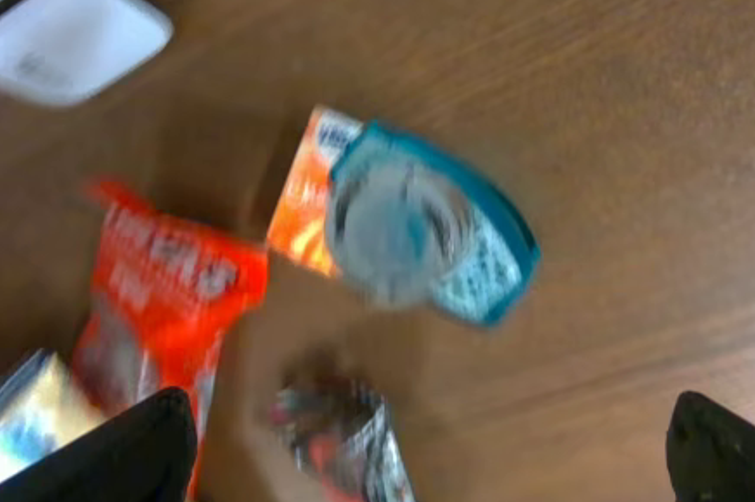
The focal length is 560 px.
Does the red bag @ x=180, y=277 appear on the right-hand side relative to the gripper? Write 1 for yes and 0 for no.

0

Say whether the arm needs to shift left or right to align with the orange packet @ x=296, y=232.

left

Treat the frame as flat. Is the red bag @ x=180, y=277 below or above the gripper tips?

above

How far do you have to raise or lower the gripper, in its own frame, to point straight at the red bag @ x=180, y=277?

7.5 cm down

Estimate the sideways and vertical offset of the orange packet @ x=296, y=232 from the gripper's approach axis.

6.8 cm left, 5.6 cm down

